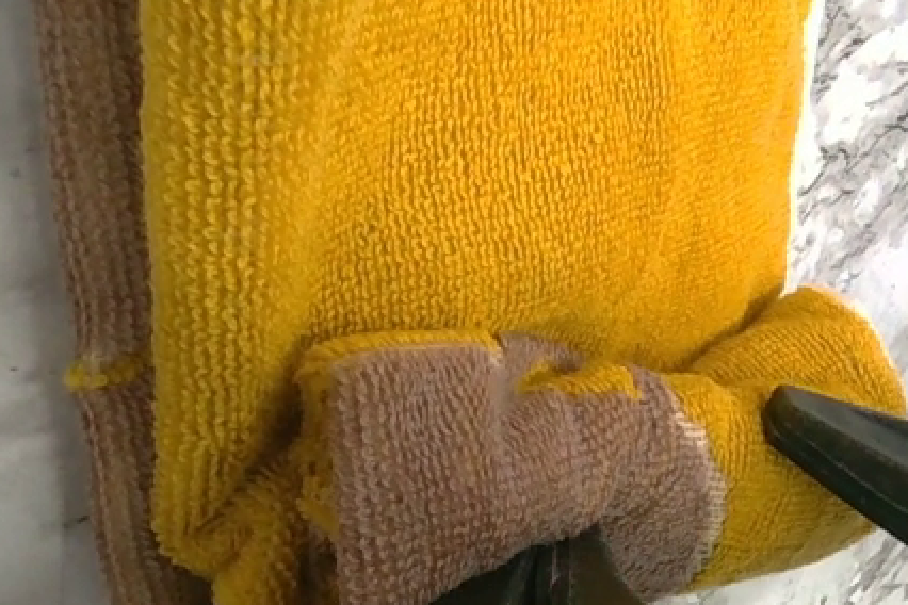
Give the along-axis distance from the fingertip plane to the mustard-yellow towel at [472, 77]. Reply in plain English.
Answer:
2.4 cm or so.
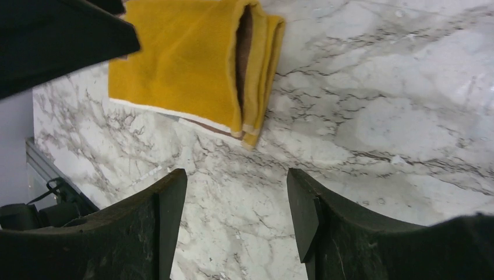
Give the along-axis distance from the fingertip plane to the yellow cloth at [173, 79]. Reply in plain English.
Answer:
16.4 cm or so.
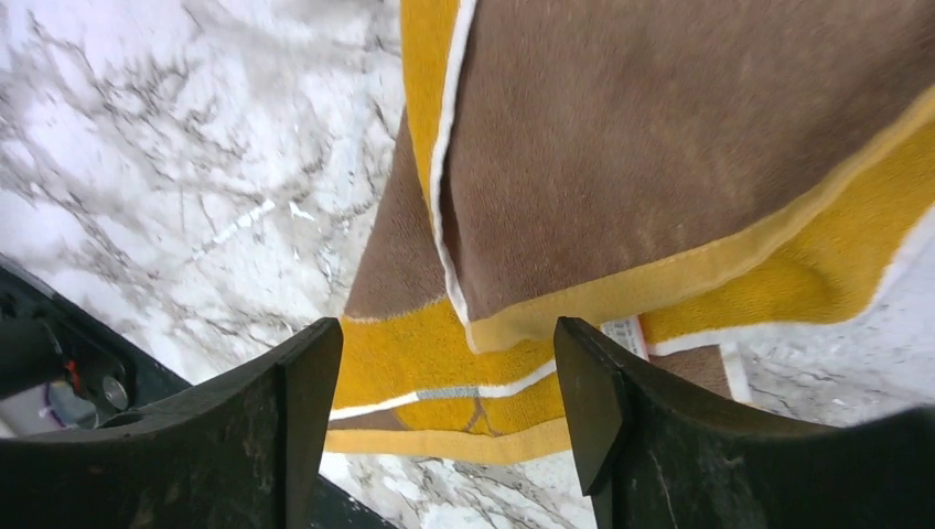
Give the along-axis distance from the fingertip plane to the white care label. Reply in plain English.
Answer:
1.6 cm or so.
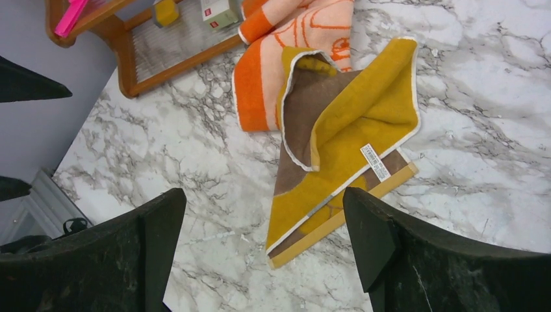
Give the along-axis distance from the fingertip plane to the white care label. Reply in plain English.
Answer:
15.7 cm or so.
